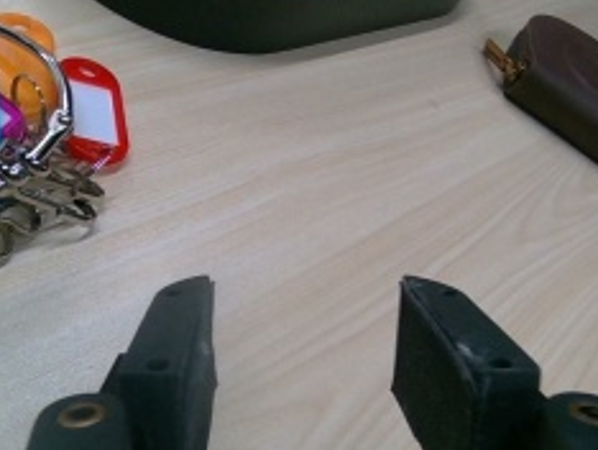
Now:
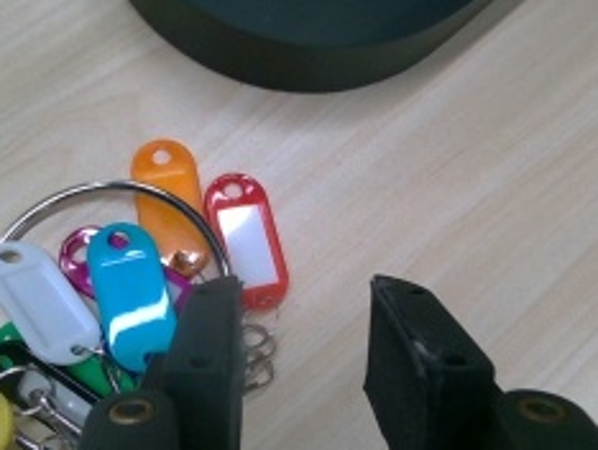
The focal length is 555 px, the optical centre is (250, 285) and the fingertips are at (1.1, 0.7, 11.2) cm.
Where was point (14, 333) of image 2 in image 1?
out of view
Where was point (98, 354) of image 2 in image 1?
out of view
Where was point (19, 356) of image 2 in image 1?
out of view
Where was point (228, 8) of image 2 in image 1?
out of view
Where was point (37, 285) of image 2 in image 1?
out of view
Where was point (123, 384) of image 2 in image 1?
out of view
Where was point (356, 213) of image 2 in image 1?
[203, 128]
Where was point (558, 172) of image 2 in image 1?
[378, 156]
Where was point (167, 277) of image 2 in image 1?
out of view
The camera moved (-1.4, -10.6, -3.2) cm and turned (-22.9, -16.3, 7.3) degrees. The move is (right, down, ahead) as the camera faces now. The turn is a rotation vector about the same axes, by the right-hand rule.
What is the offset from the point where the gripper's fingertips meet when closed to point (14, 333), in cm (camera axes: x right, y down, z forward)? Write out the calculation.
Match in image 1: out of view, so can't triangulate
Depth ≈ 16.6 cm
Right of the camera = (x − centre x) × depth ÷ focal length = (14 − 250) × 16.6 ÷ 555 = -7.1 cm
Down from the camera = (y − centre y) × depth ÷ focal length = (333 − 285) × 16.6 ÷ 555 = 1.4 cm
Offset = (right, down, depth) − fingertips = (-7.1, 1.4, 16.6) − (1.1, 0.7, 11.2) = (-8.2, 0.7, 5.4) cm
Between the fingers? no
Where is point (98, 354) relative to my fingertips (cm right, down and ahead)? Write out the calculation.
Match in image 1: out of view, so can't triangulate
Depth ≈ 16.5 cm
Right of the camera = (x − centre x) × depth ÷ focal length = (98 − 250) × 16.5 ÷ 555 = -4.5 cm
Down from the camera = (y − centre y) × depth ÷ focal length = (354 − 285) × 16.5 ÷ 555 = 2.1 cm
Offset = (right, down, depth) − fingertips = (-4.5, 2.1, 16.5) − (1.1, 0.7, 11.2) = (-5.6, 1.4, 5.3) cm
Between the fingers? no
